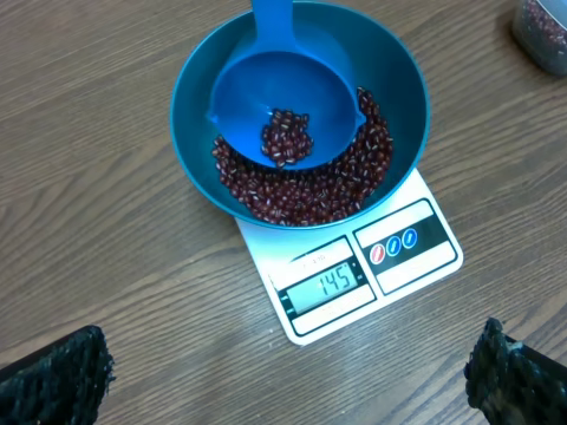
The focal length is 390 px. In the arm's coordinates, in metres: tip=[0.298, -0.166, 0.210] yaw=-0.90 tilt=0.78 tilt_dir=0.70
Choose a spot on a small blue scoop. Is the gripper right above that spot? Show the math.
Small blue scoop: pixel (291, 66)
Spot straight below the gripper: (301, 345)
Gap right in the image ≈ -0.007 m
Gap up in the image ≈ 0.159 m
Image right, in the arm's axes = (cos(yaw), sin(yaw)) = (cos(-0.90), sin(-0.90)) = (0.622, -0.783)
Image up, in the arm's axes = (-sin(yaw), cos(yaw)) = (0.783, 0.622)
Move = gap right × image right + gap up × image up = -0.007 × (0.622, -0.783) + 0.159 × (0.783, 0.622) = (0.120, 0.104) m
Goal = tip + move = (0.298, -0.166) + (0.120, 0.104) = (0.418, -0.062) m
Distance to move = √(0.120² + 0.104²) = 0.159 m
Lined up (within 0.02 m)? 0.159 ≥ 0.02, so no
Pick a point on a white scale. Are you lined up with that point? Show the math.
White scale: pixel (338, 270)
Spot straight below the gripper: (301, 345)
Gap right in the image ≈ 0.029 m
Gap up in the image ≈ 0.055 m
Image right, in the arm's axes = (cos(yaw), sin(yaw)) = (cos(-0.90), sin(-0.90)) = (0.622, -0.783)
Image up, in the arm's axes = (-sin(yaw), cos(yaw)) = (0.783, 0.622)
Move = gap right × image right + gap up × image up = 0.029 × (0.622, -0.783) + 0.055 × (0.783, 0.622) = (0.061, 0.012) m
Goal = tip + move = (0.298, -0.166) + (0.061, 0.012) = (0.359, -0.154) m
Distance to move = √(0.061² + 0.012²) = 0.062 m
Lined up (within 0.02 m)? 0.062 ≥ 0.02, so no
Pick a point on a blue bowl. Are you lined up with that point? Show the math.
Blue bowl: pixel (388, 74)
Spot straight below the gripper: (301, 345)
Gap right in the image ≈ 0.062 m
Gap up in the image ≈ 0.187 m
Image right, in the arm's axes = (cos(yaw), sin(yaw)) = (cos(-0.90), sin(-0.90)) = (0.622, -0.783)
Image up, in the arm's axes = (-sin(yaw), cos(yaw)) = (0.783, 0.622)
Move = gap right × image right + gap up × image up = 0.062 × (0.622, -0.783) + 0.187 × (0.783, 0.622) = (0.185, 0.068) m
Goal = tip + move = (0.298, -0.166) + (0.185, 0.068) = (0.483, -0.098) m
Distance to move = √(0.185² + 0.068²) = 0.197 m
Lined up (within 0.02 m)? 0.197 ≥ 0.02, so no
